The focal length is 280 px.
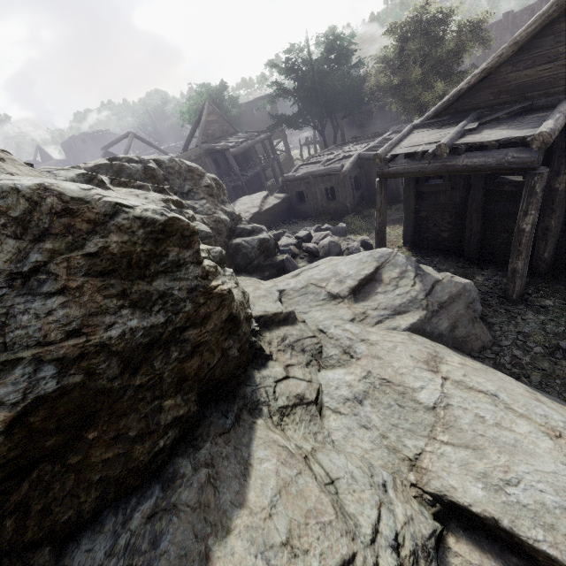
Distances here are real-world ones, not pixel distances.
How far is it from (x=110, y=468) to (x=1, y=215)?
8.96 ft

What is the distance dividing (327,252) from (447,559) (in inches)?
393

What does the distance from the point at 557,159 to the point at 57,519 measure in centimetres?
1259

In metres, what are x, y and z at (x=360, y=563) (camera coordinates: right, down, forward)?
(0.76, 2.77, 2.79)

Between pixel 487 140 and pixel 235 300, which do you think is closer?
pixel 235 300

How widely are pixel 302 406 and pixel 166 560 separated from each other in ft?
9.45

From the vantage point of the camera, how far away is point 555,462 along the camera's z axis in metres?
3.88

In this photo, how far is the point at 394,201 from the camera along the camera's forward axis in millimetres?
18203

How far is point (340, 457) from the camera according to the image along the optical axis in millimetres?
4148

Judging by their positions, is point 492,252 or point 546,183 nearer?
point 546,183

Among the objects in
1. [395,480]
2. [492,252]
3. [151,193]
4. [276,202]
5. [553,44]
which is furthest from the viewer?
[276,202]

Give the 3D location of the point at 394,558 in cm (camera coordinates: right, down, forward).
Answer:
(121, 297, 305)

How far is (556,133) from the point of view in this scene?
262 inches

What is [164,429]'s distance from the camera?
3.40m

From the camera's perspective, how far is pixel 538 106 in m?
7.95

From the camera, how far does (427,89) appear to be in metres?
21.6

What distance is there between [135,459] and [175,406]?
2.11 ft

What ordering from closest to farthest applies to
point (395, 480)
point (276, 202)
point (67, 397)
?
point (67, 397) → point (395, 480) → point (276, 202)

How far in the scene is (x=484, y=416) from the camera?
15.1 ft

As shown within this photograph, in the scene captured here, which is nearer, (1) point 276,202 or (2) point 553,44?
(2) point 553,44

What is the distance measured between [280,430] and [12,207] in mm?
4349

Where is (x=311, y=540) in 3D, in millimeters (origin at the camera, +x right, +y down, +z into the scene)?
(289, 2590, 2844)

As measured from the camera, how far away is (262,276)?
11031 mm
